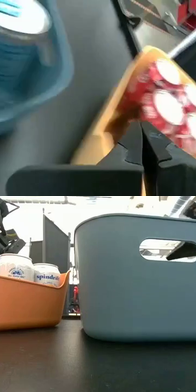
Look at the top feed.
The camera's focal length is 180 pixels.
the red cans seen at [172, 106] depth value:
0.24 meters
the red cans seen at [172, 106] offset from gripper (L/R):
0.06 meters right
